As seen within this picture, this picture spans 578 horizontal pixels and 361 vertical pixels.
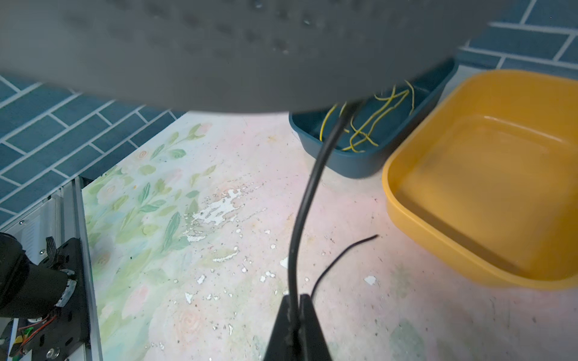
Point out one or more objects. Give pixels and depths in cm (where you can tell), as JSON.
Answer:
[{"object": "spool", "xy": [219, 47]}, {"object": "tabletop", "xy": [219, 250], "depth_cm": 30.1}, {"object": "black cable", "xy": [308, 194]}]

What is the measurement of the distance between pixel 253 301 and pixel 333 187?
0.596 feet

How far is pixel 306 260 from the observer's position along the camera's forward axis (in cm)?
26.2

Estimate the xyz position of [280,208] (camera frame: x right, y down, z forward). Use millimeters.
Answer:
(-20, 28, 312)

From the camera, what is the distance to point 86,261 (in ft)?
1.17

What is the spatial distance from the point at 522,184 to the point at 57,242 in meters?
0.76

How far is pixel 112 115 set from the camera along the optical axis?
49.5 centimetres

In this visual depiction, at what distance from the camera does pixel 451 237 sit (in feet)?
0.76

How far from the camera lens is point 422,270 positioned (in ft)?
0.74

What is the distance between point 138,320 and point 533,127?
1.900 feet

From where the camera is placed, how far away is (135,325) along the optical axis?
274mm

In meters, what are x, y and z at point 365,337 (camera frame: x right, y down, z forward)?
(0.073, 0.142, 0.207)

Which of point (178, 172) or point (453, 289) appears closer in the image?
point (453, 289)

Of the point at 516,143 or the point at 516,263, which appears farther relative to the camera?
the point at 516,143

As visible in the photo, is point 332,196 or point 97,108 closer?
point 332,196

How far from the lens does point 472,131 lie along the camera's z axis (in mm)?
295

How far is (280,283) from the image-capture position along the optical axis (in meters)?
0.26

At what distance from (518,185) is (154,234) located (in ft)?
1.72
